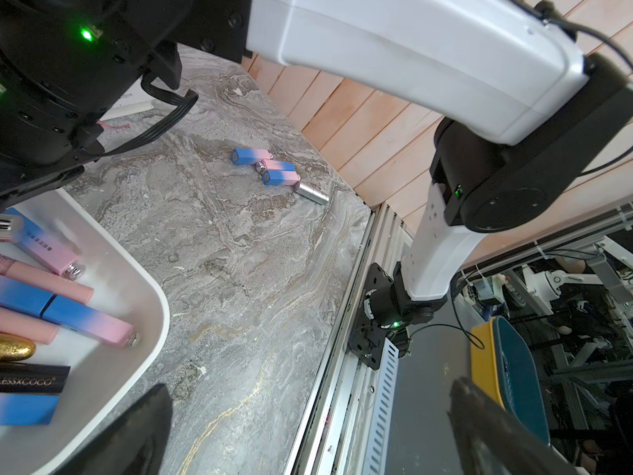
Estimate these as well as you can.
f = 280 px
The pink tube at x=10, y=267 has a depth from the camera of 246 mm.
The lateral move that lines the hand up with the pink tube at x=10, y=267 is 261 mm left.
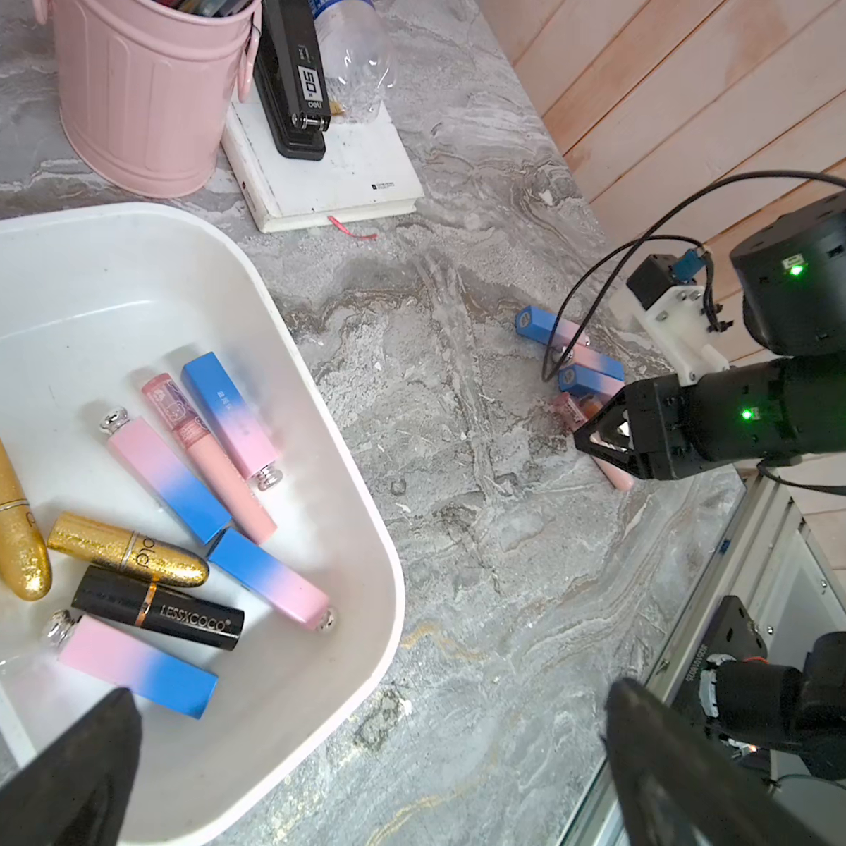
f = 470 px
The pink tube at x=162, y=392 has a depth from the camera of 258 mm.
The lateral move that lines the hand up with the pink tube at x=162, y=392 is 115 mm left.
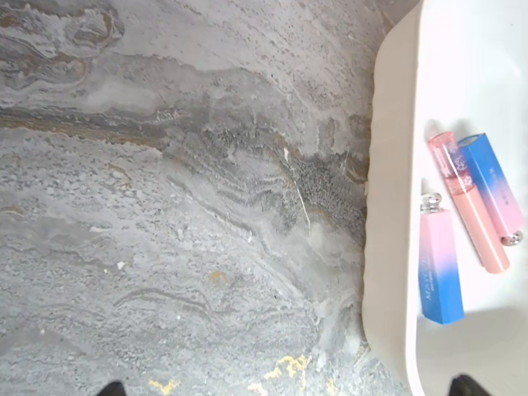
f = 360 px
The peach gloss tube at x=464, y=191 has a depth from the camera of 248 mm.
The lateral move that lines the hand up with the peach gloss tube at x=464, y=191 is 121 mm right.
